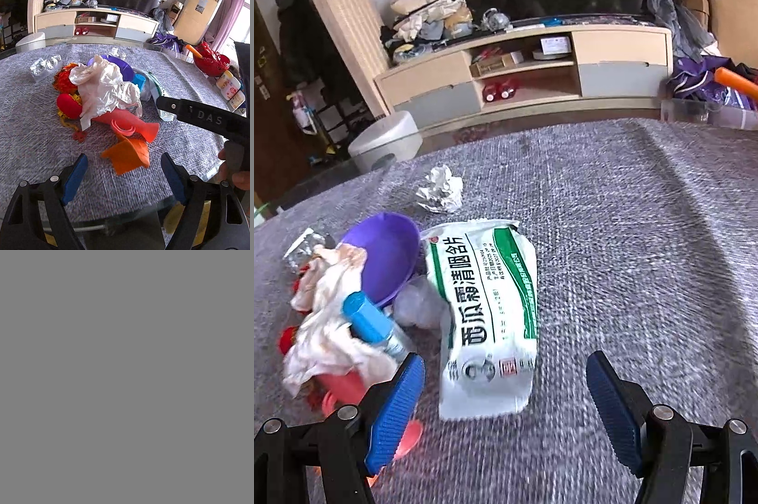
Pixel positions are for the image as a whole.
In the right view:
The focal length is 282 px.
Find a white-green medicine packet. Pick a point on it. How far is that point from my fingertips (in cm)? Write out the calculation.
Where the fingertips would meet: at (504, 364), depth ≈ 12.9 cm
White-green medicine packet: at (486, 315), depth ≈ 13.1 cm
Ahead = object depth − fingertip depth = 13.1 − 12.9 = 0.2 cm
Right of the fingertips ≈ -0.8 cm
Down from the fingertips ≈ -2.3 cm
Straight-line distance = √(ahead² + right² + down²) = √(0.2² + (-0.8)² + (-2.3)²) = 2.4 cm
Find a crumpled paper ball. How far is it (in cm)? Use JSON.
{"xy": [441, 189], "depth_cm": 21.7}
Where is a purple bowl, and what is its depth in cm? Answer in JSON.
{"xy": [384, 256], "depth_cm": 18.7}
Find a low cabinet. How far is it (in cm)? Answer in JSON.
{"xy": [526, 68], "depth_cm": 106.4}
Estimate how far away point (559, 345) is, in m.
0.14
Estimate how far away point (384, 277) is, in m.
0.17
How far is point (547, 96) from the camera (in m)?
1.17
